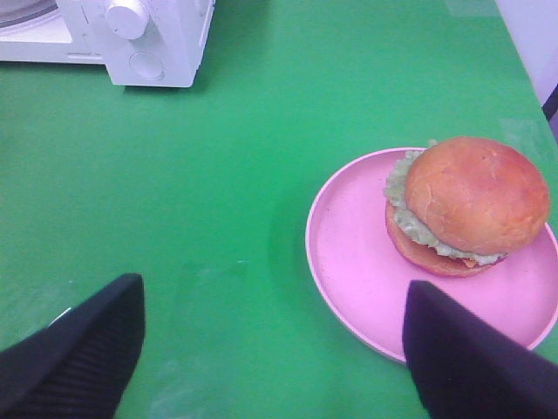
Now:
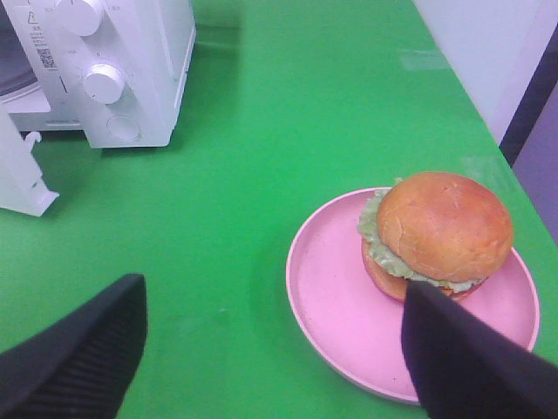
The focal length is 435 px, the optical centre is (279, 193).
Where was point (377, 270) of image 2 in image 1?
[400, 235]
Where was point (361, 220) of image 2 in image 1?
[388, 182]
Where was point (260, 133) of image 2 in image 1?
[288, 79]
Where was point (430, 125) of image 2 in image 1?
[471, 80]
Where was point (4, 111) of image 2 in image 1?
[25, 38]
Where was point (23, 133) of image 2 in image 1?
[45, 64]
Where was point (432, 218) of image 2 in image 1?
[465, 188]
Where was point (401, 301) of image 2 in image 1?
[421, 267]
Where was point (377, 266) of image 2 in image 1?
[400, 231]
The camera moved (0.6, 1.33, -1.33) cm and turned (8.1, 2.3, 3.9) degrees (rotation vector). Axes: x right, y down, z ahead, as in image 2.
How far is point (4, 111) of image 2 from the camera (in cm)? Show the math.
Match in image 1: (25, 38)
Lens distortion: small
Without the rotation = (25, 38) rotated by (-8.1, -2.3, -3.9) degrees = (3, 119)
Shift in y = 119 - 111 = 8 px, too small to triangulate
Depth: about 38.6 cm
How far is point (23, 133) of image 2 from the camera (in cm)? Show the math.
Match in image 1: (45, 64)
Lens distortion: small
Without the rotation = (45, 64) rotated by (-8.1, -2.3, -3.9) degrees = (23, 143)
Shift in y = 143 - 133 = 10 px
Pixels from centre = 143 - 193 = -50 px
Depth = (focal length * move down - pixels from centre * move ahead) / shift = (435 * 1.33 - (-50) * (-1.33)) / 10 = (578.55 - 66.5) / 10 = 512.05 / 10 = 51.2 cm
